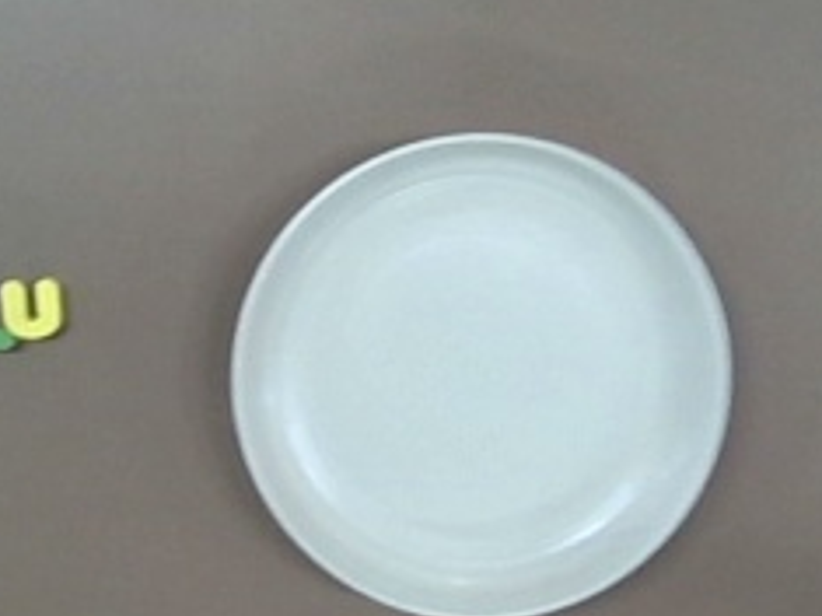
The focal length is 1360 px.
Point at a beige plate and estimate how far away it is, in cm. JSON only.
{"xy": [484, 372], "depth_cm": 56.6}
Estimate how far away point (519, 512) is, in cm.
57.7
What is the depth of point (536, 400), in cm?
56.8
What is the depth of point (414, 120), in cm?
55.1
